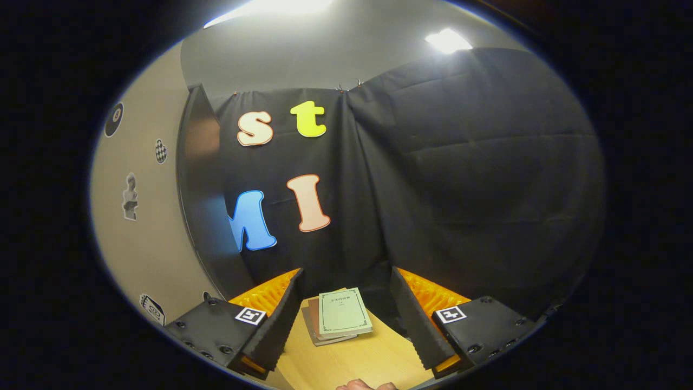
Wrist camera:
Input: Quick sanity check: the spot at pixel <398, 233> more than 100cm out from the camera?
Output: no
Input: How far is the spot at pixel <301, 254> located from the spot at pixel <372, 75>? (in cm) Roughly is fine. Number only.
Output: 133
Input: Does the spot at pixel <492, 173> or the spot at pixel <333, 238> sit farther from the camera?
Output: spot at pixel <333, 238>
Input: In the actual world, the spot at pixel <492, 173> is how far from the spot at pixel <352, 218>? (in cm) Roughly is fine. Number only.
Output: 71
